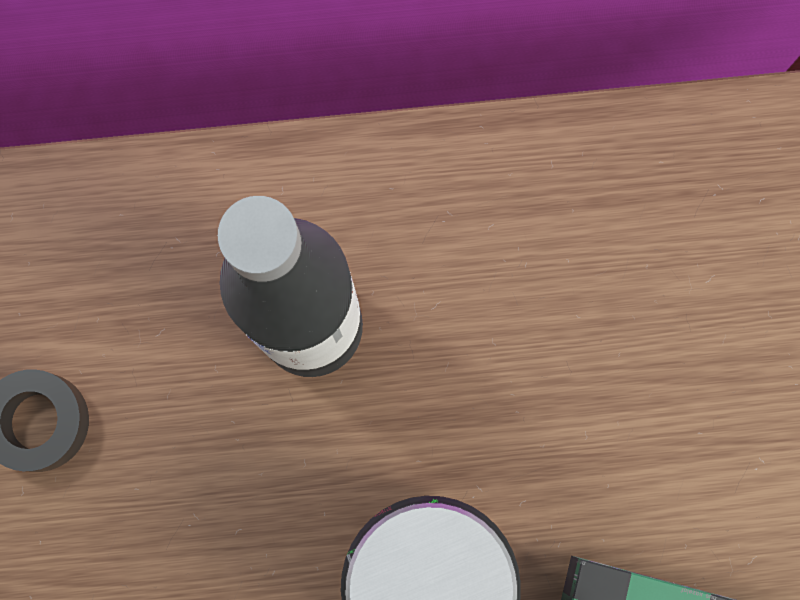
(1) So how far is the bottle at <288, 287> from the spot at pixel <325, 352>?
Solution: approximately 110 millimetres
(2) Give the depth of the spot at pixel <249, 303> relative to the camera.
Solution: approximately 484 millimetres
(3) the depth at the bottle at <288, 287>?
Solution: approximately 460 millimetres
